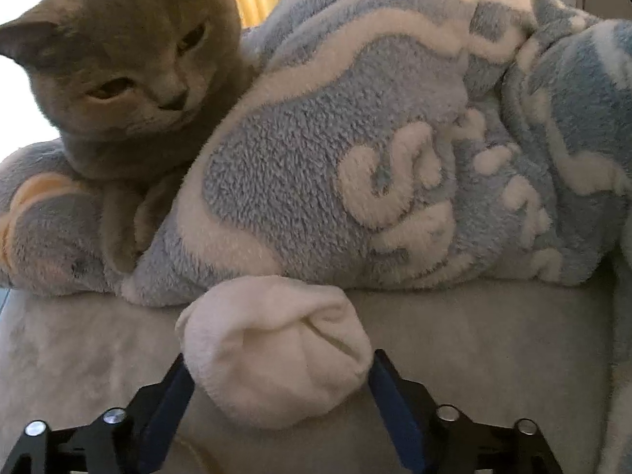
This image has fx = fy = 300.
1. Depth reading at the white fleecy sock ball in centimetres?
8.9 cm.
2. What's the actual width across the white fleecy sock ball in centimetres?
5.8 cm.
